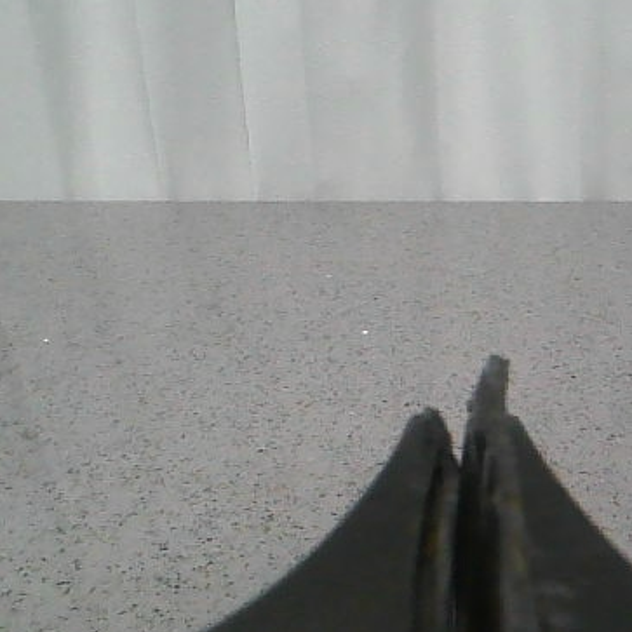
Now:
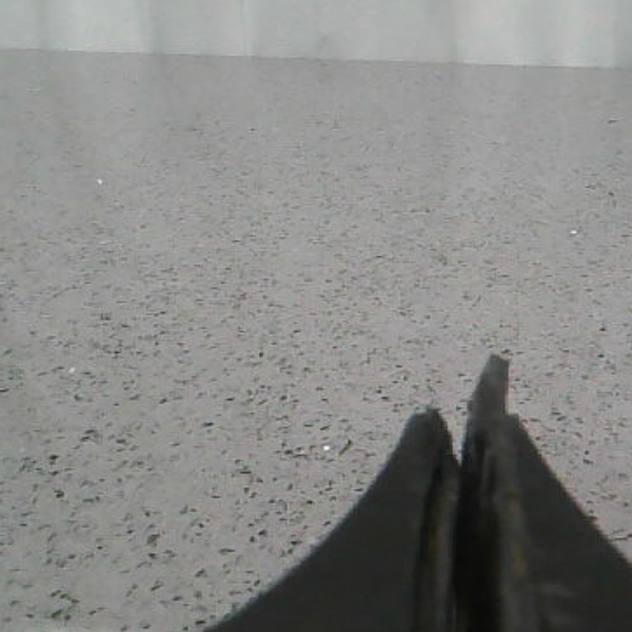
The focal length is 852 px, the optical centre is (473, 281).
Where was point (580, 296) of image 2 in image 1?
hidden
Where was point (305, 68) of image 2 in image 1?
[306, 216]
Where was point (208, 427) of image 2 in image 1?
out of view
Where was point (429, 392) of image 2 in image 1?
hidden
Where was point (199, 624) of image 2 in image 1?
out of view
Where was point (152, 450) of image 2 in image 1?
out of view
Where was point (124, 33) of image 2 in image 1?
[142, 185]
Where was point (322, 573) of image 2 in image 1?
on the gripper
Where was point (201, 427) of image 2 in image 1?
out of view
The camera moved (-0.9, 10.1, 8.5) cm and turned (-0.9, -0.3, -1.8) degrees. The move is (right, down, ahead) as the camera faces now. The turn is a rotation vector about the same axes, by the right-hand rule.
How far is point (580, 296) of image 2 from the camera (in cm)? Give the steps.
Same point in image 1: hidden, so can't triangulate
Depth ≈ 34.8 cm
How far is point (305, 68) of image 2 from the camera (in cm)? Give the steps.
Same point in image 1: (306, 216)
Lens distortion: small
Corrected for the turn = (306, 216) rotated by (0.9, 0.3, 1.8) degrees = (313, 197)
Parallax in y = 197 - 68 = 129 px
Pixels from centre = 197 - 281 = -84 px
Depth = (focal length × move down - pixels from centre × move ahead) / parallax = (852 × 10.1 - (-84) × 8.5) / 129 = (8605.2 - (-714)) / 129 = 9319.2 / 129 = 72.2 cm
